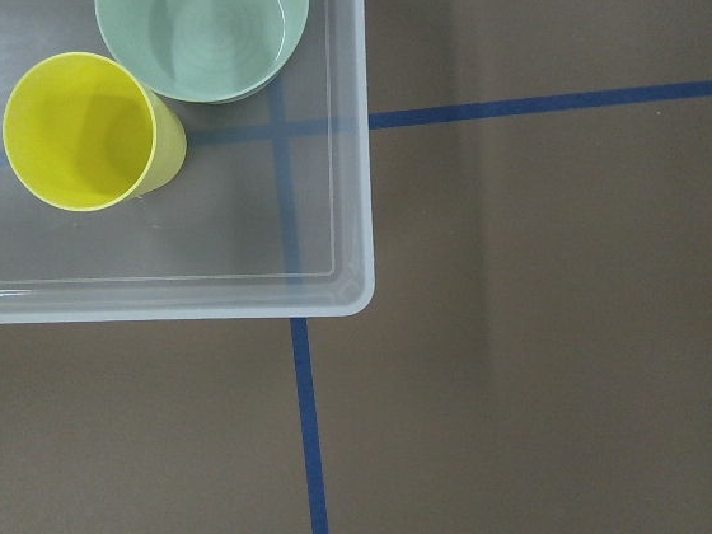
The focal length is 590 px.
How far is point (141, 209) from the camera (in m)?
0.370
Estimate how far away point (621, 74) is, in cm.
37.7
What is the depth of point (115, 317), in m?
0.266
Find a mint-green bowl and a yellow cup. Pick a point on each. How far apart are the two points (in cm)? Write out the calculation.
Mint-green bowl: pixel (202, 3), depth ≈ 37.3 cm
Yellow cup: pixel (92, 140), depth ≈ 35.5 cm
Difference across the image ≈ 10.9 cm
Depth difference = 37.3 - 35.5 = 1.8 cm
Distance = sqrt(difference across the image^2 + depth difference^2) = sqrt(10.9^2 + 1.8^2) = 11.0 cm
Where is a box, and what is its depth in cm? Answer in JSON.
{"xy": [258, 232], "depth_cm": 37.0}
